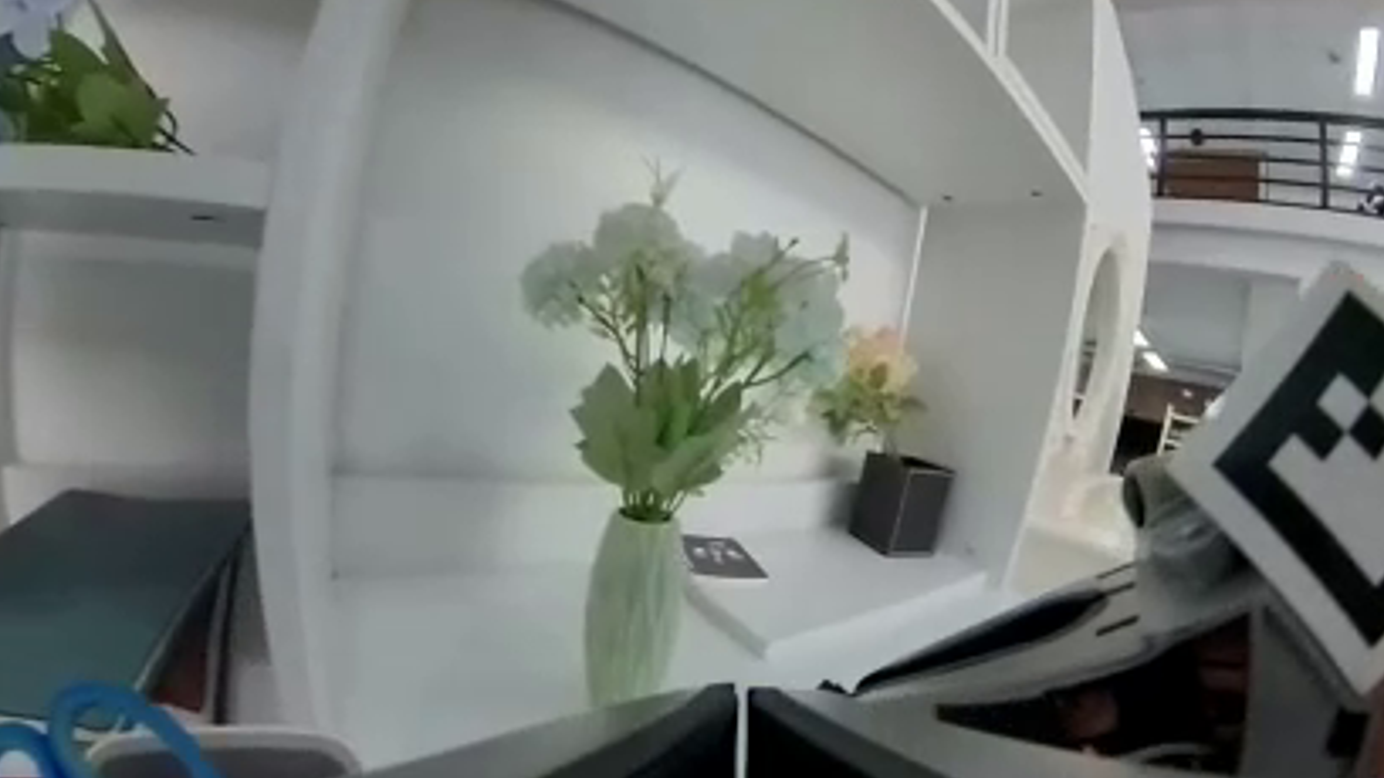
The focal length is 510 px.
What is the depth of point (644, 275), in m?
0.22
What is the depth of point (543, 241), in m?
0.41
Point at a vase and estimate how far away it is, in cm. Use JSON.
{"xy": [631, 613], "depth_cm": 25.8}
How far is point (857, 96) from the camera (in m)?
0.45
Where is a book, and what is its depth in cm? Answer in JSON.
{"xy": [715, 559], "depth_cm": 49.7}
